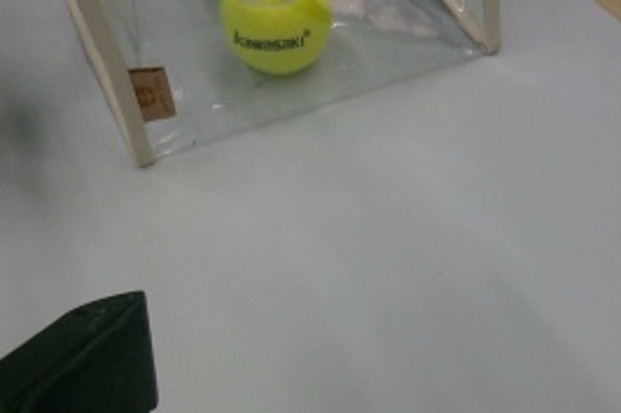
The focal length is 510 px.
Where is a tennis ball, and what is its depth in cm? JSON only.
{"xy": [276, 29], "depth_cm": 29.1}
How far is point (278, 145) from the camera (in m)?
0.304
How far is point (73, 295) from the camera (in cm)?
25.3
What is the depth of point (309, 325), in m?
0.248
